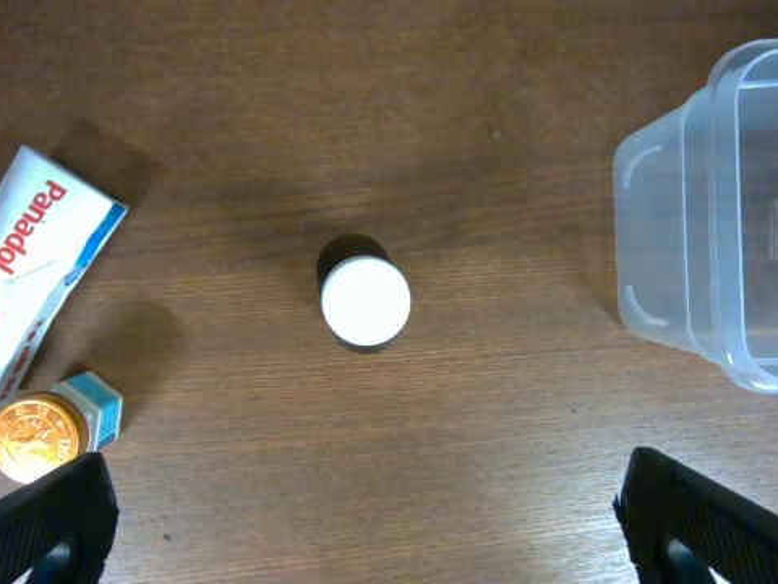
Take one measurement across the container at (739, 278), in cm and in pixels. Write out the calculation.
Physical size ≈ 13.0 cm
Edges: (752, 42), (752, 388)
Apparent size = 388 - 42 = 346 px
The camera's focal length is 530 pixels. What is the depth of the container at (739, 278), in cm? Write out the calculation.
Depth = focal length * physical size / apparent size = 530 * 13.0 / 346 = 19.9 cm
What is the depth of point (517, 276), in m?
0.292
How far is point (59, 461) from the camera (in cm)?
22.7
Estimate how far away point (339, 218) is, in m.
0.285
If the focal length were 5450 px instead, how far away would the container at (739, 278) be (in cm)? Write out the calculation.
Depth = focal length * physical size / apparent size = 5450 * 13.0 / 346 = 204.8 cm
